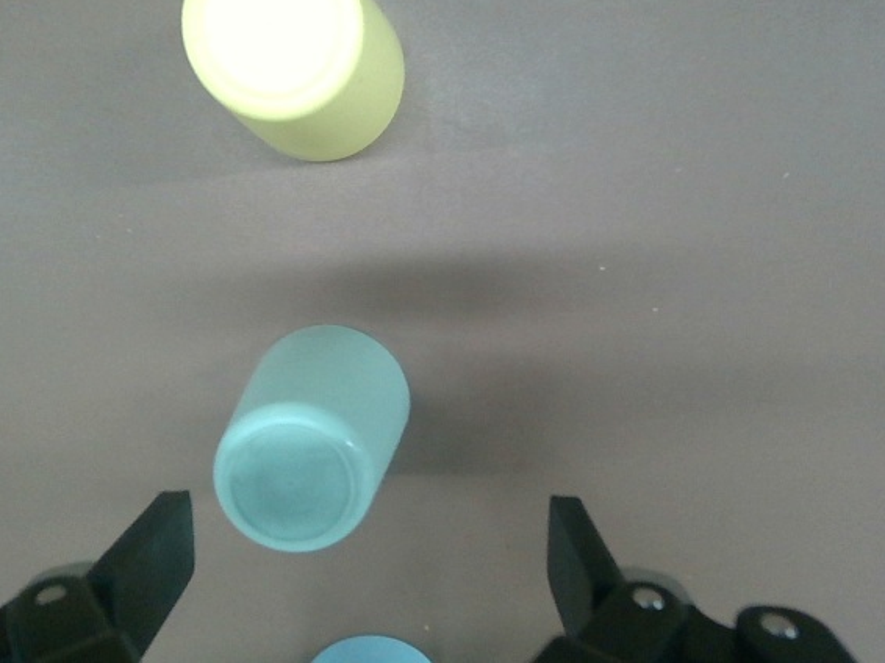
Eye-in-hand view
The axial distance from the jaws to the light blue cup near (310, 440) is 3.7 centimeters.
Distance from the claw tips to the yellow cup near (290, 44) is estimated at 13.8 centimeters.
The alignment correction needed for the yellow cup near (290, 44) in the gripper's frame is 2.7 centimeters left and 13.1 centimeters up.
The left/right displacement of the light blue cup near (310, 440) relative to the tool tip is 2.4 centimeters left.
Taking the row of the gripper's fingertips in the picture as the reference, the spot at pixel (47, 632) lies below it.
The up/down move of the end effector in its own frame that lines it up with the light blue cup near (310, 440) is 0.6 centimeters up.
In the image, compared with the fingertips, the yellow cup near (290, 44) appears higher.
